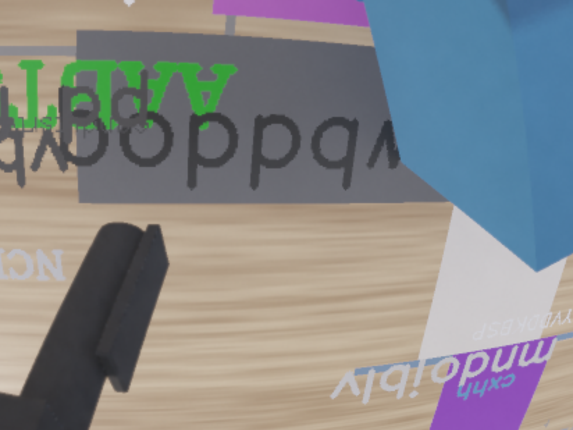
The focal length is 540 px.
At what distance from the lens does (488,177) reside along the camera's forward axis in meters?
0.11

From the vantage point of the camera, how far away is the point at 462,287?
0.20 meters

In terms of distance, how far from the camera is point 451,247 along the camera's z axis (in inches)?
7.34

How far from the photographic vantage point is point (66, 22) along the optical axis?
0.13 meters

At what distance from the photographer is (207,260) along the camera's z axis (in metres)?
0.17

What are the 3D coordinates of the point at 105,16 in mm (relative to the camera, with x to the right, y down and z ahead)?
(-49, -51, 130)

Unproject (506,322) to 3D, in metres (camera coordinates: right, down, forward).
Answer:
(0.091, 0.046, 0.210)

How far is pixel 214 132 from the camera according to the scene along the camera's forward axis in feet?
0.49

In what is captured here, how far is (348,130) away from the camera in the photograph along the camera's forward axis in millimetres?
159

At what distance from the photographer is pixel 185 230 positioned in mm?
161
